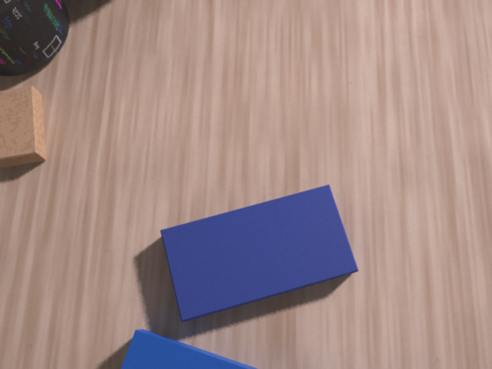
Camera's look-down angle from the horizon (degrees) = 74
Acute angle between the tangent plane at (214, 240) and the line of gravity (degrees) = 90
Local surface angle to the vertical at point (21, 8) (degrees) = 0
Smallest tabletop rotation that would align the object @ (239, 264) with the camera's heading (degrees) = 74
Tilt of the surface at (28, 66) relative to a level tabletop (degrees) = 90
